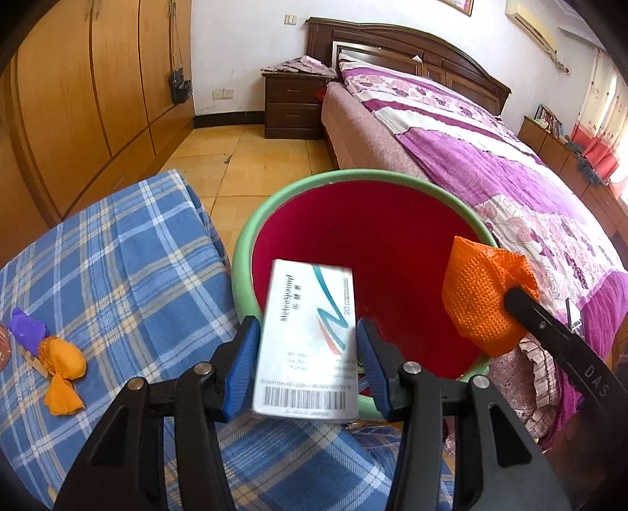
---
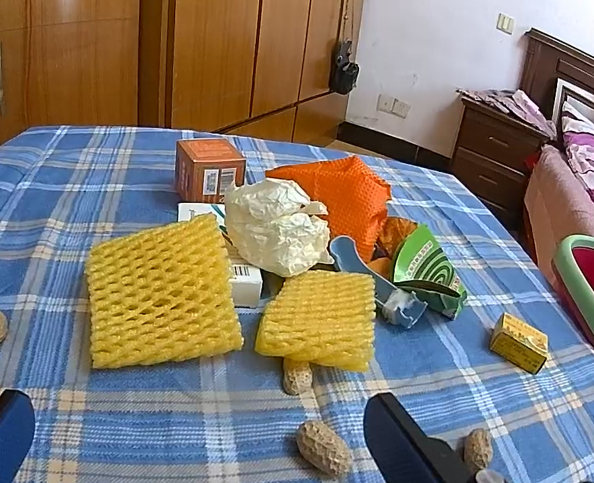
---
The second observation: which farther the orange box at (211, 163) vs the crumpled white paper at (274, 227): the orange box
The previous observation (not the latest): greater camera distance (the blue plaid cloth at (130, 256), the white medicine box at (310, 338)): the blue plaid cloth
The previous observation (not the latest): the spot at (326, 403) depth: 8.8 cm
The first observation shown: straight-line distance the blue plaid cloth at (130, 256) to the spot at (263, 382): 19.5 cm
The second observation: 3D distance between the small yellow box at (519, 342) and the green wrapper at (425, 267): 8.4 cm
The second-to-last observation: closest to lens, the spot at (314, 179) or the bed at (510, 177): the spot at (314, 179)
